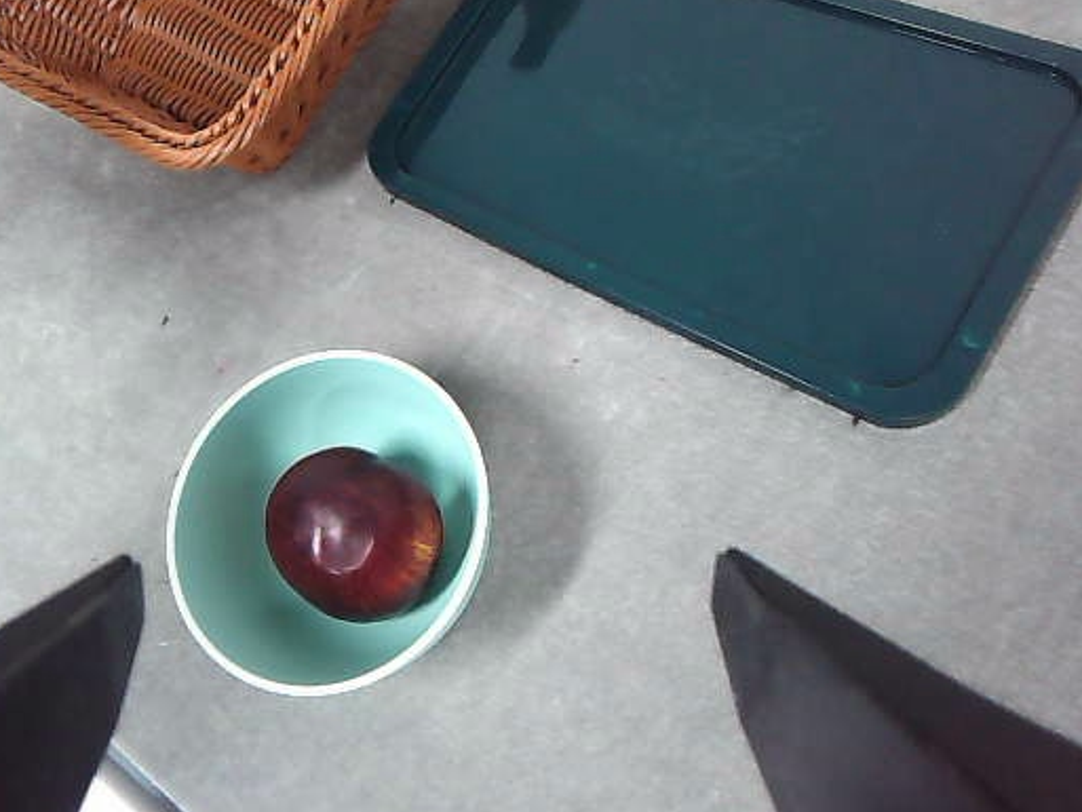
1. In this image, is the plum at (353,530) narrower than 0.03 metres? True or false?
False.
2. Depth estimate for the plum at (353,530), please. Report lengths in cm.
32.6
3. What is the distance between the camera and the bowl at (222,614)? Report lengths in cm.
35.2
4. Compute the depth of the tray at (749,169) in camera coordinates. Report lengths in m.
0.383
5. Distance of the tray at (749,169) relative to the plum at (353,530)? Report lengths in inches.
8.4
